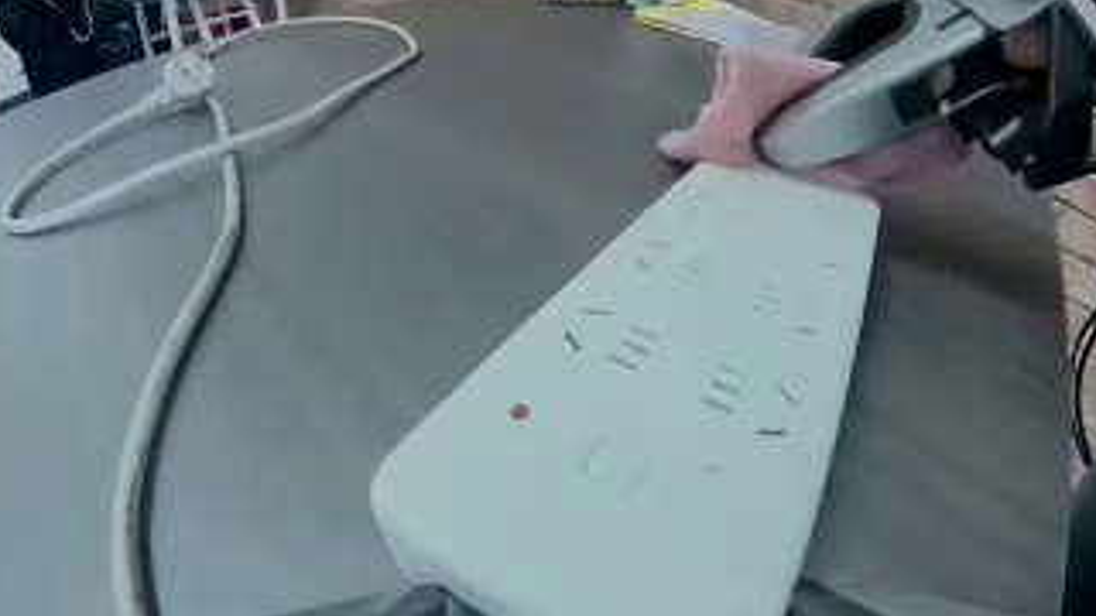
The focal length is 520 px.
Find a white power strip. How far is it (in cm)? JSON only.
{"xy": [669, 371], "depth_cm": 12.8}
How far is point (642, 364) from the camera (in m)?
0.129
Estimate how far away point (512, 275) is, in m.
0.196
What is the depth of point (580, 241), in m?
0.218
